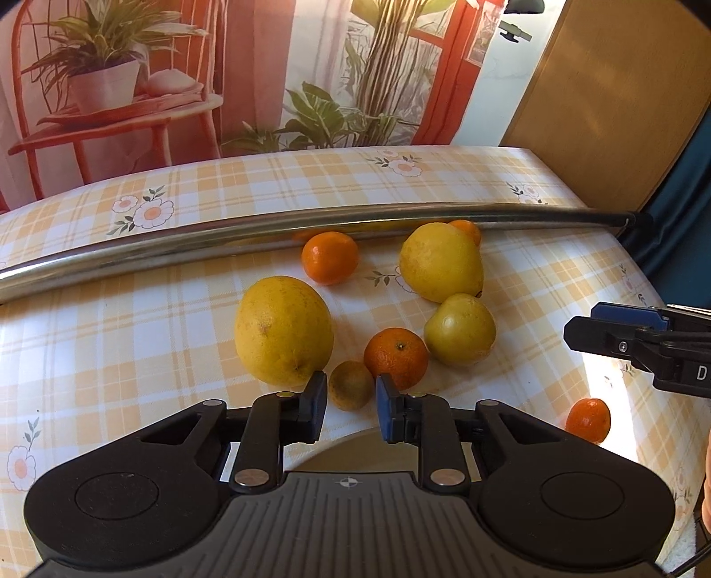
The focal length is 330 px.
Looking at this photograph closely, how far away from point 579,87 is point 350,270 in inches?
21.33

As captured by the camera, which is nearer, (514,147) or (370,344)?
(370,344)

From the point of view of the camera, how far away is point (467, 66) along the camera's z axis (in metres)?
0.516

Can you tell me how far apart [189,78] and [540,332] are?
2.021 feet

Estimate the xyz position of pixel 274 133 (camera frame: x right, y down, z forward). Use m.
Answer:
(-0.145, -0.327, 0.579)

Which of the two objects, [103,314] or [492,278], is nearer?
[103,314]

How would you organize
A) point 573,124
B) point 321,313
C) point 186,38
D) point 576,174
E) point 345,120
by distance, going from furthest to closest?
point 345,120 > point 576,174 > point 573,124 > point 186,38 > point 321,313

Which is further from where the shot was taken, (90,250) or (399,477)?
(90,250)

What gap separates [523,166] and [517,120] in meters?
0.133

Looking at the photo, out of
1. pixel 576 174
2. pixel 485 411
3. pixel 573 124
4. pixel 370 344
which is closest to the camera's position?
pixel 485 411

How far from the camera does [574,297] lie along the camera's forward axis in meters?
0.282

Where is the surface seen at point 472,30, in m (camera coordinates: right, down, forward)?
(0.237, -0.520, 0.447)

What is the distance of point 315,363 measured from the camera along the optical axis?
0.160 m

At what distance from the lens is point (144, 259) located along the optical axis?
197 millimetres

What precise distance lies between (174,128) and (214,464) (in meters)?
0.614

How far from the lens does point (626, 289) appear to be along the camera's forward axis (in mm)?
318

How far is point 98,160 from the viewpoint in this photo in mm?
464

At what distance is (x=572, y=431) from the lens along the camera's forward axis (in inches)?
7.39

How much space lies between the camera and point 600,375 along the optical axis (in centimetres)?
23.3

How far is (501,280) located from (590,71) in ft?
1.505

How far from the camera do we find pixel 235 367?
18.9 centimetres

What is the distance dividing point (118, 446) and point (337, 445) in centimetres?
10.6

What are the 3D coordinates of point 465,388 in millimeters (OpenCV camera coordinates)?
(78, 59, 209)
